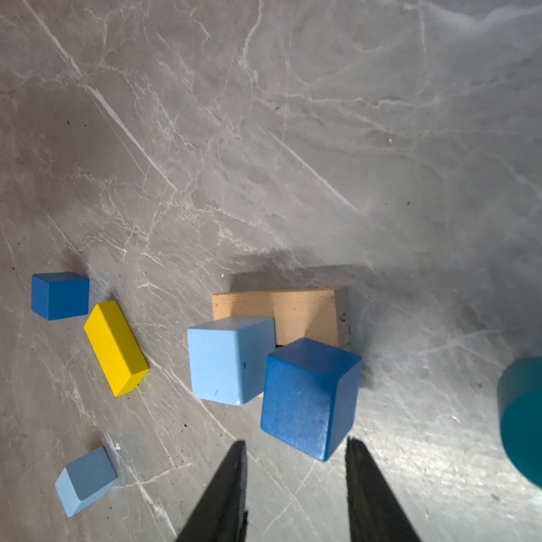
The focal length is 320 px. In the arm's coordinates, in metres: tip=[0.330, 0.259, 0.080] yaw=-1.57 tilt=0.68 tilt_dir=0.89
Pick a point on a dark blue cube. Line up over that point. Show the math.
Dark blue cube: pixel (308, 395)
Where the gripper would land: (325, 425)
Error right in the image ≈ -0.007 m
Error up in the image ≈ 0.009 m
Image right, in the arm's axes = (cos(yaw), sin(yaw)) = (cos(-1.57), sin(-1.57)) = (0.001, -1.000)
Image up, in the arm's axes = (-sin(yaw), cos(yaw)) = (1.000, 0.001)
Move = error right × image right + error up × image up = -0.007 × (0.001, -1.000) + 0.009 × (1.000, 0.001) = (0.009, 0.007) m
New position = tip + move = (0.330, 0.259) + (0.009, 0.007) = (0.339, 0.266) m
Distance to move = √(0.009² + 0.007²) = 0.011 m
Lined up to begin with (within 0.02 m)? 0.011 < 0.02, so yes
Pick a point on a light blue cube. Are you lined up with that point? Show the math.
Light blue cube: pixel (230, 359)
Where the gripper would land: (325, 425)
Error right in the image ≈ -0.044 m
Error up in the image ≈ 0.016 m
Image right, in the arm's axes = (cos(yaw), sin(yaw)) = (cos(-1.57), sin(-1.57)) = (0.001, -1.000)
Image up, in the arm's axes = (-sin(yaw), cos(yaw)) = (1.000, 0.001)
Move = error right × image right + error up × image up = -0.044 × (0.001, -1.000) + 0.016 × (1.000, 0.001) = (0.016, 0.044) m
New position = tip + move = (0.330, 0.259) + (0.016, 0.044) = (0.346, 0.303) m
Distance to move = √(0.016² + 0.044²) = 0.047 m
Lined up (within 0.02 m)? 0.047 ≥ 0.02, so no
